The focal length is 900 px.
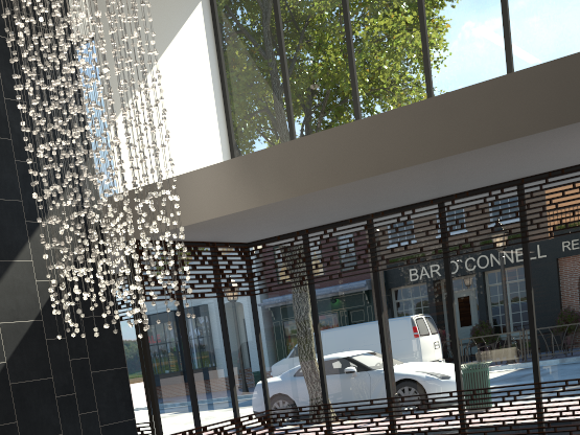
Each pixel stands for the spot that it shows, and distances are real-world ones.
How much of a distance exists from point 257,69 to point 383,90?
67.3 inches

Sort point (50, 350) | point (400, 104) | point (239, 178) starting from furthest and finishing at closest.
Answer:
point (400, 104), point (239, 178), point (50, 350)

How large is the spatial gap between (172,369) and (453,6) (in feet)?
15.8

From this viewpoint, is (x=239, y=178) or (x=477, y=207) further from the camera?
(x=477, y=207)

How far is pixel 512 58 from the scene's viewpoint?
34.2 ft

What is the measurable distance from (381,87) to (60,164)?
13.4 feet

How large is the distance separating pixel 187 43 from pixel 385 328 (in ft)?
13.5

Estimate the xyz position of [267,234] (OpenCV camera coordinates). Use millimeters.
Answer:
(-278, 205, 11401)

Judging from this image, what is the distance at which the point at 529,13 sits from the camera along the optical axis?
34.1 feet

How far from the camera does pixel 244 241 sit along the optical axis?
1164cm

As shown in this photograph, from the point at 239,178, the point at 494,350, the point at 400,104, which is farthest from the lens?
the point at 400,104

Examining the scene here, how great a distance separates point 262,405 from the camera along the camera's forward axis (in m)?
11.7

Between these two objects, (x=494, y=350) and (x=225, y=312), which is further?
(x=225, y=312)

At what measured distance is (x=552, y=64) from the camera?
309 inches

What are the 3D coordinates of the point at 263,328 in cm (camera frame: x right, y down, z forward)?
(-32, 137, 1179)

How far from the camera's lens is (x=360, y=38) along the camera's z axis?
1133cm

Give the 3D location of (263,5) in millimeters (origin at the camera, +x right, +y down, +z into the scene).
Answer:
(-346, -2383, 11995)

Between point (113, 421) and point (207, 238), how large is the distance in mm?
2621

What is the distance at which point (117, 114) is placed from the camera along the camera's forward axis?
33.9ft

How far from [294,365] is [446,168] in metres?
3.73

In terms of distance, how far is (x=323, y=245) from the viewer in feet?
37.5

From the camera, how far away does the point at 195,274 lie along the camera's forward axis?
35.4 feet

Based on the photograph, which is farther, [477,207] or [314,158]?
[477,207]
